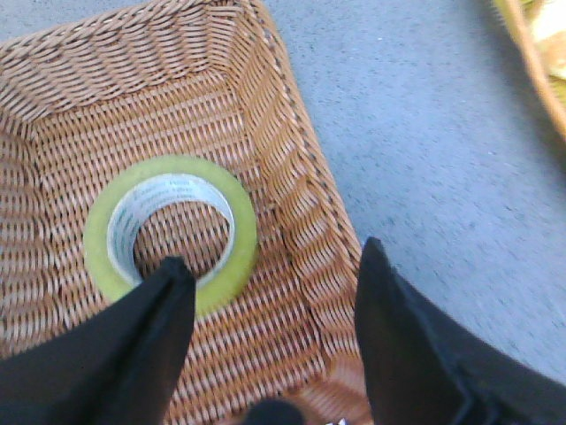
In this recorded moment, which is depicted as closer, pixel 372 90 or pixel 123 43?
pixel 123 43

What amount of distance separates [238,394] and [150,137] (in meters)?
0.21

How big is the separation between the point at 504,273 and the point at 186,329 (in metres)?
0.31

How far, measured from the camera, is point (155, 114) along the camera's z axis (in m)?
0.36

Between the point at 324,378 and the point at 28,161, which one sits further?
the point at 28,161

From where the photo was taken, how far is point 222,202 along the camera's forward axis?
0.29m

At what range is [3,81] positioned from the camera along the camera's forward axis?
32.5cm

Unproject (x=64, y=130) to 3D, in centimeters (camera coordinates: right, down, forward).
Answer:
(-18.0, -5.1, 35.9)

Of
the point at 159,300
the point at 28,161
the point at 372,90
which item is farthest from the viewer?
the point at 372,90

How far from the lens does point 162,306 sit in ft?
0.30

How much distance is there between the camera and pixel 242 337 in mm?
310

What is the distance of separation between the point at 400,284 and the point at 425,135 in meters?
0.31

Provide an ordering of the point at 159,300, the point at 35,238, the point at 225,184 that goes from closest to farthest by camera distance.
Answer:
the point at 159,300
the point at 225,184
the point at 35,238

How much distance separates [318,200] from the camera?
29.3 centimetres

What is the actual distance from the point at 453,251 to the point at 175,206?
22.2 centimetres

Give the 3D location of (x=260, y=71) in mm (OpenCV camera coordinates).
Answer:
(-18, -93, 334)

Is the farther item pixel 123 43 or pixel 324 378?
pixel 123 43

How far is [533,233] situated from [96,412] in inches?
14.46

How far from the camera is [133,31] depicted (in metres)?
0.33

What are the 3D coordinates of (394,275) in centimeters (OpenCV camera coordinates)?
(2.6, 1.9, 10.1)

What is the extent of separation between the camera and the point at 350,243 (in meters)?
0.28

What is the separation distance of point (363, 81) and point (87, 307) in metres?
0.29

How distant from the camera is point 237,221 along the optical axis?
28.5cm
